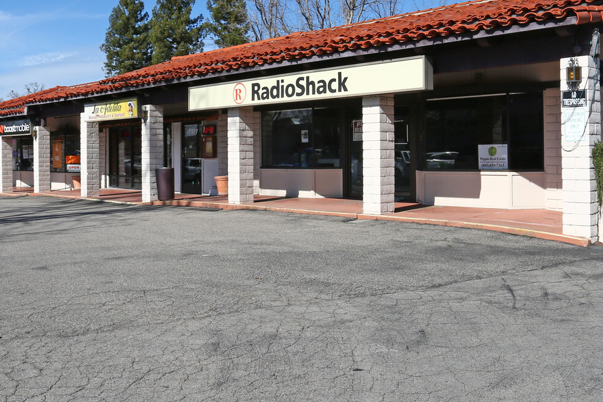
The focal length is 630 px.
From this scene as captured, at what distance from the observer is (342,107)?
638 inches

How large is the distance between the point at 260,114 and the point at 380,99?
6.31m

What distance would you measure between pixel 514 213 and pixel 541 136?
5.86 ft

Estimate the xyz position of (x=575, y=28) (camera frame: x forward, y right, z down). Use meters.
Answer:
(9.23, 4.15, -2.61)

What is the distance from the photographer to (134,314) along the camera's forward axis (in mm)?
5979

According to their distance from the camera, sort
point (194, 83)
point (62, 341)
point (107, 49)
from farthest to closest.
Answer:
point (107, 49), point (194, 83), point (62, 341)

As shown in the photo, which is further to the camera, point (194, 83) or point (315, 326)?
point (194, 83)

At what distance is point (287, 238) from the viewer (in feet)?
34.2

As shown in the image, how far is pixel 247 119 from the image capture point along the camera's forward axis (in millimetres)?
16164

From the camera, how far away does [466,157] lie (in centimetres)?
1409

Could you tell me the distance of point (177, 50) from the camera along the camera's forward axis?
44.5m

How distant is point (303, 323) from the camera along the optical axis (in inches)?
220

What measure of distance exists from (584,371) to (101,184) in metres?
21.4

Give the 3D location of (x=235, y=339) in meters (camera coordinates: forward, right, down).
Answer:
(5.20, -0.52, 1.09)

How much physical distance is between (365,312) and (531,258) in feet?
11.3

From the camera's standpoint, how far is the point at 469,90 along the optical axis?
13.7 meters

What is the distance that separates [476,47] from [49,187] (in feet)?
58.8

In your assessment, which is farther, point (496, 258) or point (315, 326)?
point (496, 258)

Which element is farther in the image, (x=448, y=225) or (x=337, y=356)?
(x=448, y=225)

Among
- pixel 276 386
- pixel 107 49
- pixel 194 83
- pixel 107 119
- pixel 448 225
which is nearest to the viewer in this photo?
pixel 276 386

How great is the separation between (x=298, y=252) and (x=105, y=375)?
481cm

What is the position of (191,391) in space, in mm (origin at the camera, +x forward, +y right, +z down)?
(4187, -697, 1198)

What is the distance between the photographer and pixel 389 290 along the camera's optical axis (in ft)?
22.2
